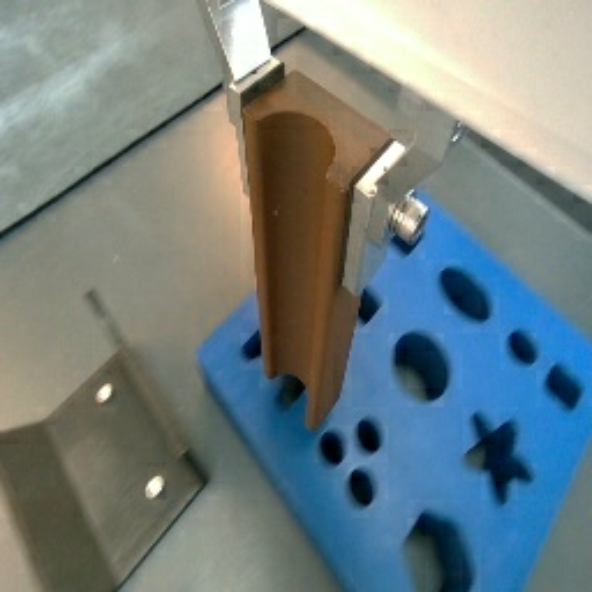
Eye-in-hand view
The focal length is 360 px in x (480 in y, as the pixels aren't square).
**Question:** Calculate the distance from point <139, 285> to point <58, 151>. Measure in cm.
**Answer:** 15.7 cm

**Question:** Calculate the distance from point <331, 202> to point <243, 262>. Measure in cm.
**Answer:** 25.9 cm

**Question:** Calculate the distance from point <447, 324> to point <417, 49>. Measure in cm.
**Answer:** 23.2 cm

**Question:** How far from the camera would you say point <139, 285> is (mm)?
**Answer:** 352 mm

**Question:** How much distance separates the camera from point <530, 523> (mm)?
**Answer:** 227 mm

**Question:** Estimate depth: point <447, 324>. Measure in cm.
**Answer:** 28.3 cm

